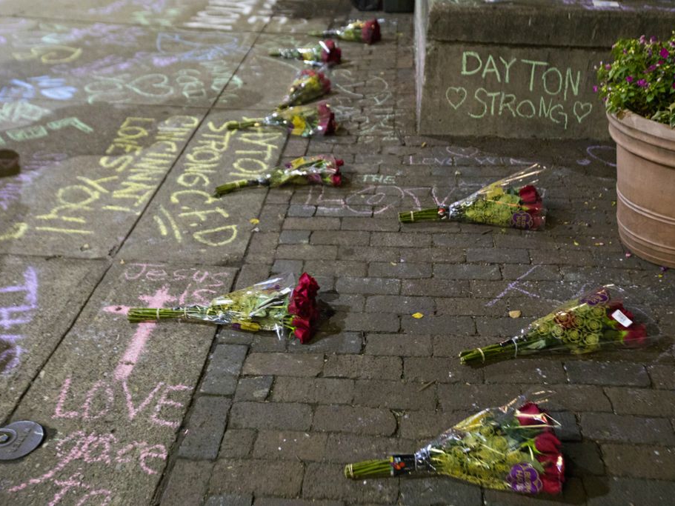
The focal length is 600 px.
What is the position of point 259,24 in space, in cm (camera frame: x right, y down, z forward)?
(-110, -323, 852)

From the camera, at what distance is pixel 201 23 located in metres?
8.50

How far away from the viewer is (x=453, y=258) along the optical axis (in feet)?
12.2

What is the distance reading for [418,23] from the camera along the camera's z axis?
6.95 meters

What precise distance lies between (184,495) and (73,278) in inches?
68.9

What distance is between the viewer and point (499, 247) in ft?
12.5

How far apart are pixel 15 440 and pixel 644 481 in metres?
2.64

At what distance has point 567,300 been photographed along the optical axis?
10.9 feet

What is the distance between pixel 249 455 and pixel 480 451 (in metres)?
0.96

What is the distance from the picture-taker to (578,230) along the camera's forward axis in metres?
3.97

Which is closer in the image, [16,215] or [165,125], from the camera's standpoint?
[16,215]

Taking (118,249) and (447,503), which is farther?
(118,249)

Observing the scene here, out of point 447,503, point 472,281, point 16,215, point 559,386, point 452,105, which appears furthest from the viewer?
point 452,105

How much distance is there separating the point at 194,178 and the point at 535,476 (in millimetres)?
3313

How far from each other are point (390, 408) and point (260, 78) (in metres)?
4.78

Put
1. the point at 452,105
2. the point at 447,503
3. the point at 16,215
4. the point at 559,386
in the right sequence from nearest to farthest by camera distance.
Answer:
the point at 447,503
the point at 559,386
the point at 16,215
the point at 452,105

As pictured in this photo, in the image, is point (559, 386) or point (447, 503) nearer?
point (447, 503)

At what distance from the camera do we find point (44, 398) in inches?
111

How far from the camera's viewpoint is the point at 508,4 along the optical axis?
15.8 ft

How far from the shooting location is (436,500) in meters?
2.35

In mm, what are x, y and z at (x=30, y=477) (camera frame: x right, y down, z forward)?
(-1256, 917, 2479)

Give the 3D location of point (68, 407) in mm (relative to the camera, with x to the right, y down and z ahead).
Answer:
(-1231, 705, 2774)

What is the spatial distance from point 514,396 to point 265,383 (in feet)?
3.84
